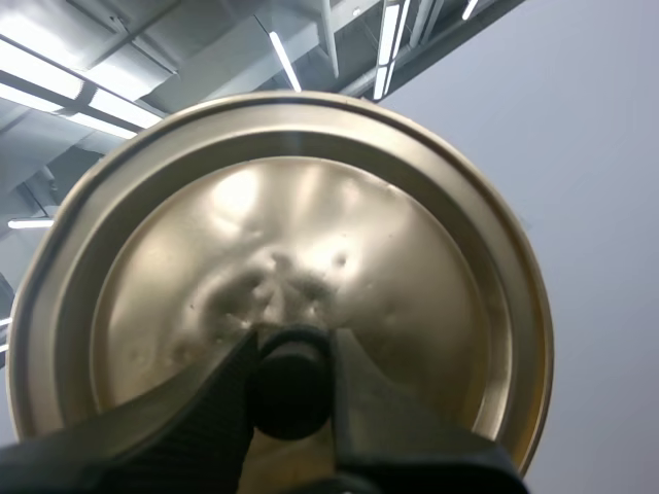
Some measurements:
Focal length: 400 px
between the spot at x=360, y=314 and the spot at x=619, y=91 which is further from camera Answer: The spot at x=619, y=91
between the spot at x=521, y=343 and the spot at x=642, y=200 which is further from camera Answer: The spot at x=642, y=200
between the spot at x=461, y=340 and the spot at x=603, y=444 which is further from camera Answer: The spot at x=603, y=444
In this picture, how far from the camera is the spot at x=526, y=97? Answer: 53.9 cm
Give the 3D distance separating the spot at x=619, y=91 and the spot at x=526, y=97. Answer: 11.0 cm
